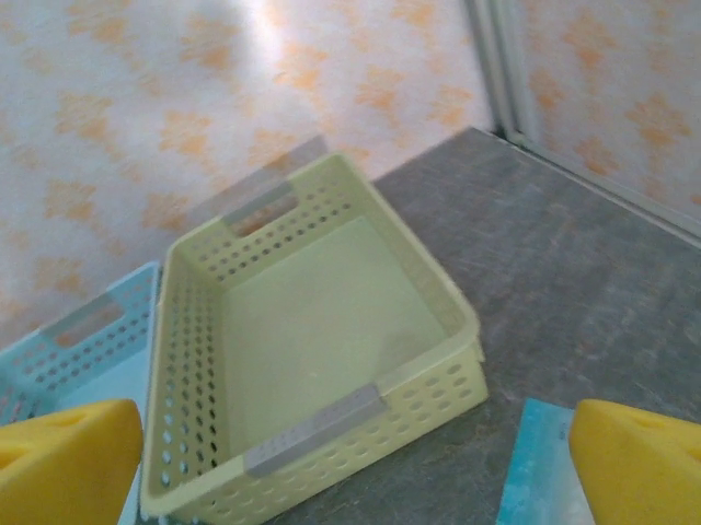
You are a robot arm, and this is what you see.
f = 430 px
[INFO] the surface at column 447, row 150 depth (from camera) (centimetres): 52.6
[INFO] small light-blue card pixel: column 542, row 471
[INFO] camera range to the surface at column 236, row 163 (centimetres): 48.8
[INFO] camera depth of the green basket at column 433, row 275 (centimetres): 26.8
